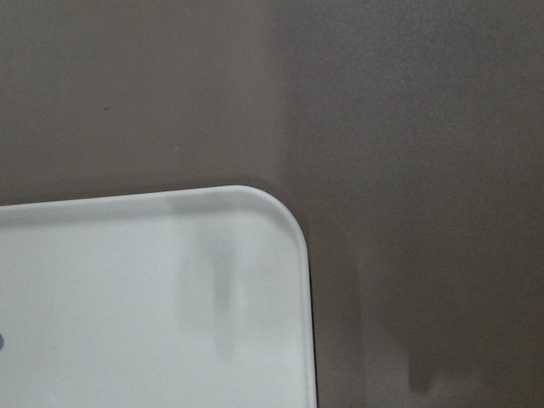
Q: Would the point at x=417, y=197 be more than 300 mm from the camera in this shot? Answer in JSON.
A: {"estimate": false}
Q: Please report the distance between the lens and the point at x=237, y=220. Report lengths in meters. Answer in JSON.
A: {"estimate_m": 0.197}
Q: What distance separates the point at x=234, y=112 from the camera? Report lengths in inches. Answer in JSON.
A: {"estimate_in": 7.9}
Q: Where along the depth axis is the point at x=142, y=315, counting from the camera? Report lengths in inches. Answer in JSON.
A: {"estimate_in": 8.3}
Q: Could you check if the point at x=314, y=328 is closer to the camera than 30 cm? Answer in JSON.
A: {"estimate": true}
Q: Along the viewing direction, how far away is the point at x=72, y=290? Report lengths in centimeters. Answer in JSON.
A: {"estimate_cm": 22.5}
